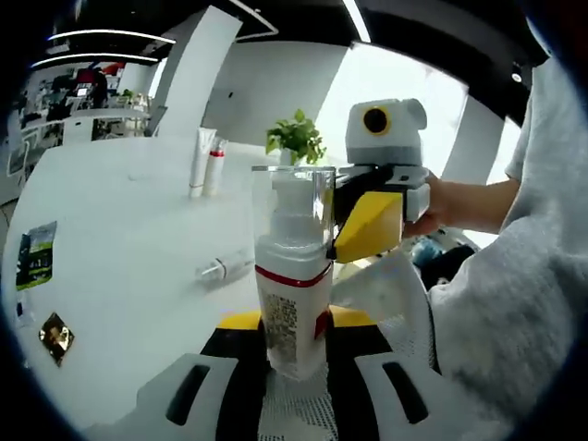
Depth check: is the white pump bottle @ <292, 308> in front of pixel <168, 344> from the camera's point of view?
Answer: yes
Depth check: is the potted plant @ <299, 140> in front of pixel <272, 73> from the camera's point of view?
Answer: yes
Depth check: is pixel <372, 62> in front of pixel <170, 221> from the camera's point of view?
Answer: no
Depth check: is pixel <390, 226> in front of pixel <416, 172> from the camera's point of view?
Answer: yes
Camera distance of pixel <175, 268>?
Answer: Pixel <175, 268> has a depth from the camera of 10.5 inches.
